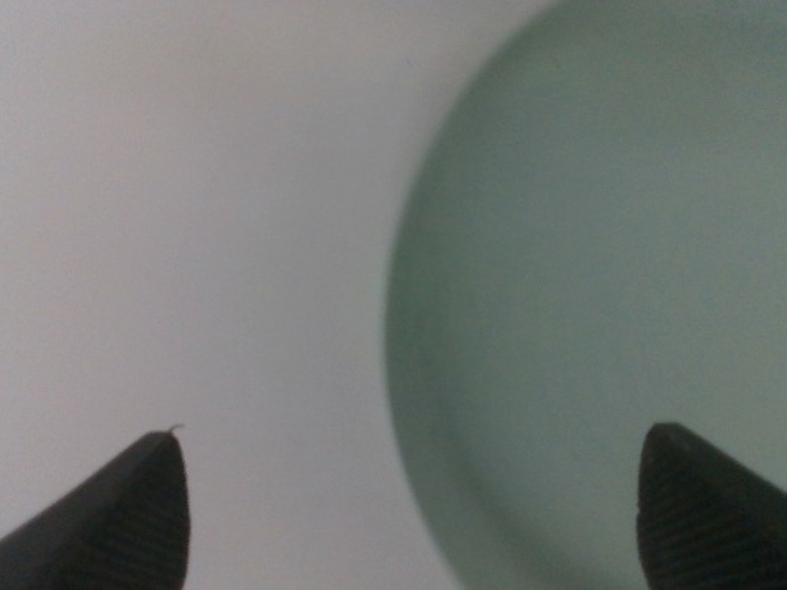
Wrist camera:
Query: Move the end effector until it points at the green bowl at pixel (x=666, y=246) — how far in each direction, sideways and vertical?
Result: right by 6.8 centimetres / up by 1.5 centimetres
Query: How far forward is the green bowl at pixel (x=666, y=246), measured from the fingertips along where the gripper points?
Result: 8.4 centimetres
